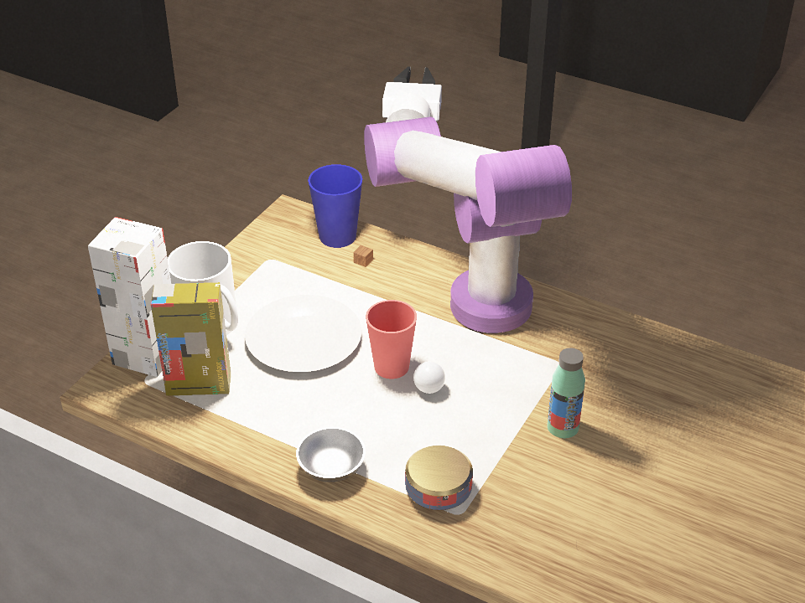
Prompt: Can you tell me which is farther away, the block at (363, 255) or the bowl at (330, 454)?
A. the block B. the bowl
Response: A

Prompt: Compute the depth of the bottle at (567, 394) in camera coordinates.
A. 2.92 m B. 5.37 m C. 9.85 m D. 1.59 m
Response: D

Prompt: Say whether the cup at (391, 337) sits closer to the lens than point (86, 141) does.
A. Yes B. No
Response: A

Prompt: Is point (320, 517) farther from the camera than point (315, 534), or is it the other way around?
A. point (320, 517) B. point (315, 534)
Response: B

